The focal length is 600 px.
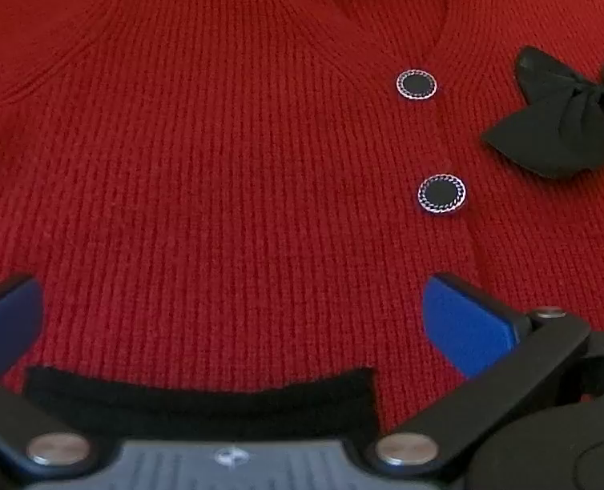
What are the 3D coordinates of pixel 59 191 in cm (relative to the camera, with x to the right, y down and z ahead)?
(-10.0, -2.0, 23.2)

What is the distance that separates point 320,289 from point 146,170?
3.48 inches

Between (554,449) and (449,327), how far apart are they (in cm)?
6.9

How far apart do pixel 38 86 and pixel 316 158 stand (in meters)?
0.139

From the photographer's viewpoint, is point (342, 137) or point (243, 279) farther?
point (342, 137)

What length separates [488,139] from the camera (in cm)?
28.4

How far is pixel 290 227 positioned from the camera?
24.4cm

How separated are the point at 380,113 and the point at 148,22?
0.436 ft

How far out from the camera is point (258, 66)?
0.291 metres

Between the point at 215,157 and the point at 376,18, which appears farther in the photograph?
the point at 376,18

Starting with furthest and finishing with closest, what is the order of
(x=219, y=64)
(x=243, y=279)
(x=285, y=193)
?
(x=219, y=64), (x=285, y=193), (x=243, y=279)

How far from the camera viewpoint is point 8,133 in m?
0.241

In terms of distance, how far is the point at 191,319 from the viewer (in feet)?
0.704

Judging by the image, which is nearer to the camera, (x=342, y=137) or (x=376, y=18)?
(x=342, y=137)

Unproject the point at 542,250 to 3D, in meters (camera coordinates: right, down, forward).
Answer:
(0.108, 0.006, 0.254)

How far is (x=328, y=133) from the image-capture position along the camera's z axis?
27.7 centimetres

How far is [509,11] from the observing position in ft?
1.161

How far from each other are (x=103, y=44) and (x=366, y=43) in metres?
0.143

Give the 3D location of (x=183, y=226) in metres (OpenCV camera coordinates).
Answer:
(-0.047, -0.007, 0.235)

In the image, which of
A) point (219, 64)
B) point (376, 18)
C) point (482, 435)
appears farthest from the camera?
point (376, 18)

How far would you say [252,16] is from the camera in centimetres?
31.1

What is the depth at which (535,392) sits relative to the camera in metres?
0.081

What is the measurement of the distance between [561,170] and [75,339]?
9.16 inches
